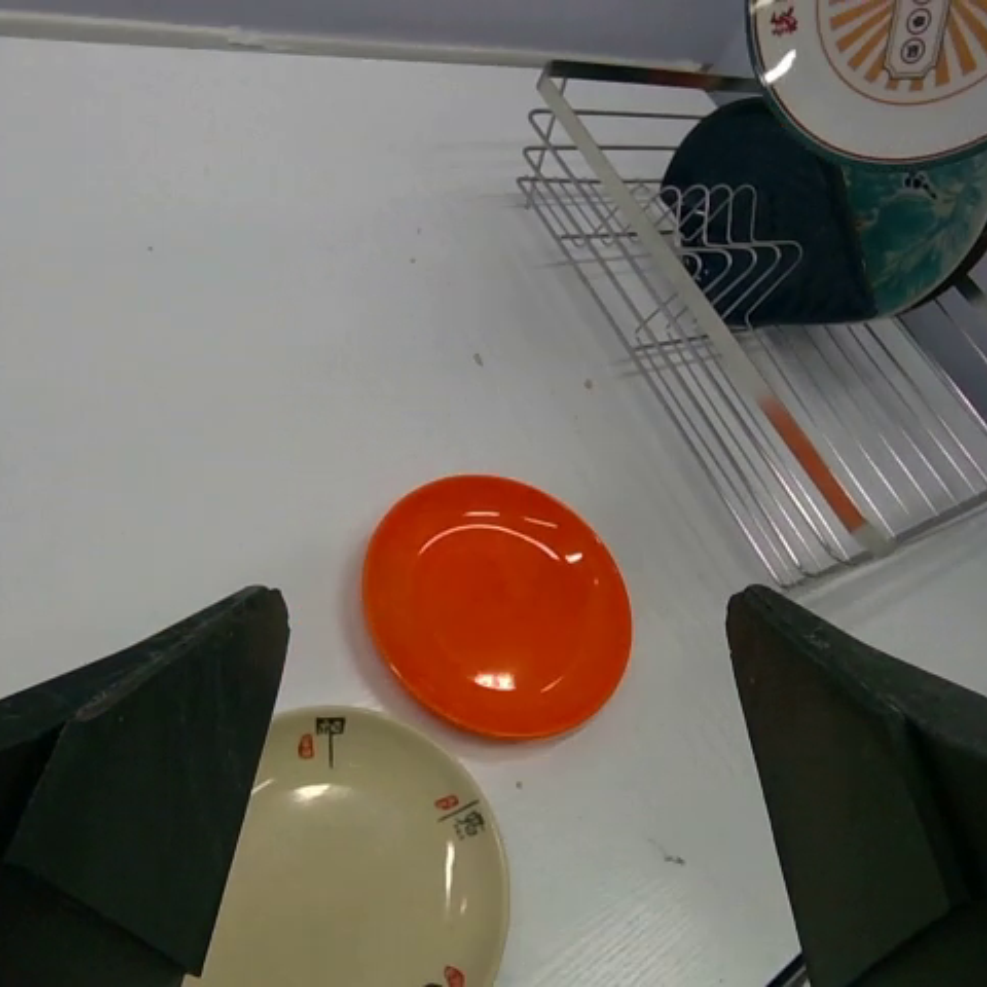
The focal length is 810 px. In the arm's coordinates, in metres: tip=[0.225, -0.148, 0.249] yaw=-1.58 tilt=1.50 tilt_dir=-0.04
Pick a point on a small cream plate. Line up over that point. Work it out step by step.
Small cream plate: at (371, 874)
Where the gripper would land: (303, 847)
Error right in the image ≈ 0.029 m
Error up in the image ≈ -0.009 m
Image right, in the arm's axes = (cos(yaw), sin(yaw)) = (cos(-1.58), sin(-1.58)) = (-0.009, -1.000)
Image up, in the arm's axes = (-sin(yaw), cos(yaw)) = (1.000, -0.009)
Move = error right * image right + error up * image up = 0.029 * (-0.009, -1.000) + (-0.009) * (1.000, -0.009) = (-0.009, -0.029) m
Target = tip + move = (0.225, -0.148) + (-0.009, -0.029) = (0.216, -0.177) m
Length of the move = sqrt((-0.009)^2 + (-0.029)^2) = 0.030 m
Lined up before moving (within 0.02 m)? 0.030 >= 0.02, so no
